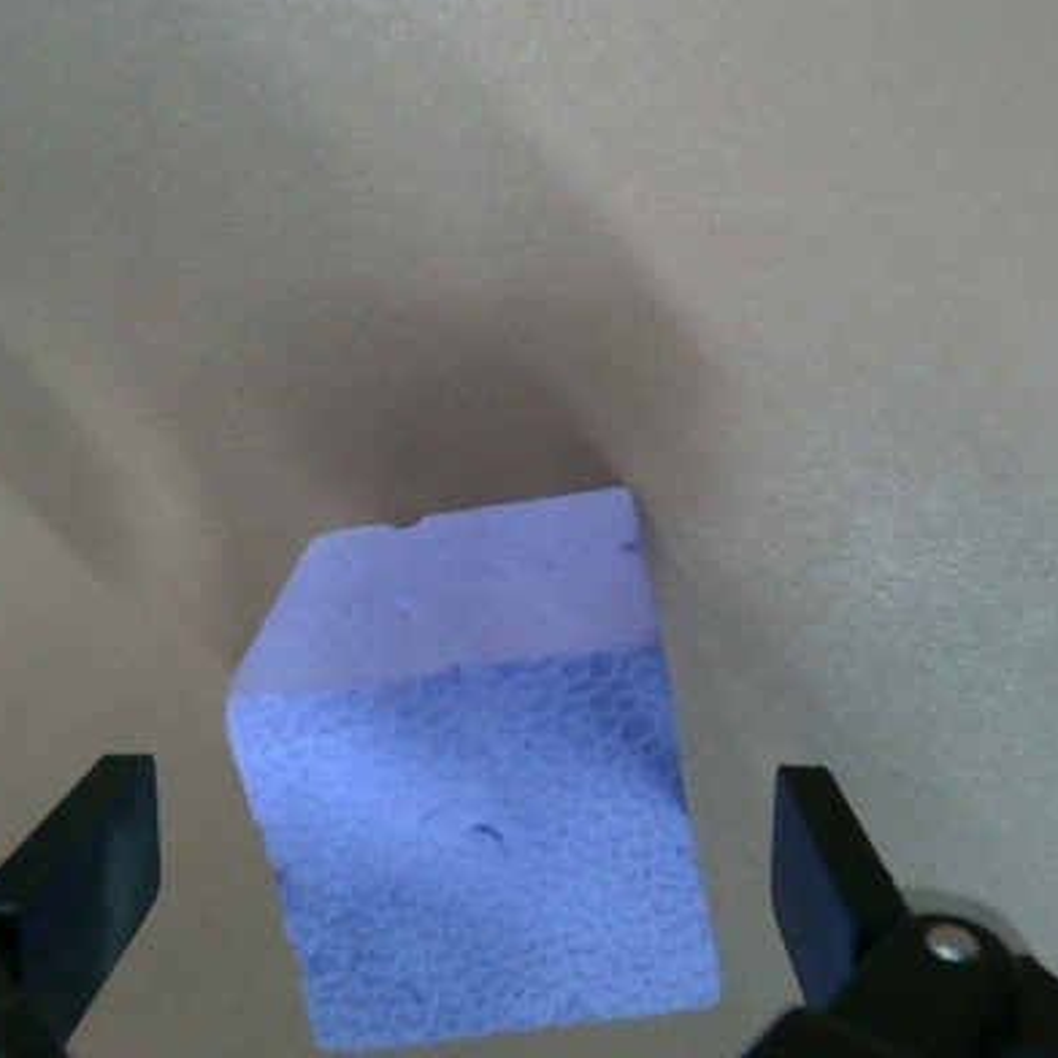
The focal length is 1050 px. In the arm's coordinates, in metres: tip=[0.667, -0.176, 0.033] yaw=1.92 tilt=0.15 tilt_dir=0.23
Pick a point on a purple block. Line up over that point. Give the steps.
Purple block: pixel (455, 721)
Going straight down, the gripper lands at: (467, 816)
Gap right in the image ≈ 0.001 m
Gap up in the image ≈ 0.028 m
Image right, in the arm's axes = (cos(yaw), sin(yaw)) = (cos(1.92), sin(1.92)) = (-0.342, 0.940)
Image up, in the arm's axes = (-sin(yaw), cos(yaw)) = (-0.940, -0.342)
Move = gap right * image right + gap up * image up = 0.001 * (-0.342, 0.940) + 0.028 * (-0.940, -0.342) = (-0.027, -0.009) m
New position = tip + move = (0.667, -0.176) + (-0.027, -0.009) = (0.640, -0.185) m
Length of the move = sqrt((-0.027)^2 + (-0.009)^2) = 0.028 m
Lined up before moving (within 0.02 m)? 0.028 >= 0.02, so no
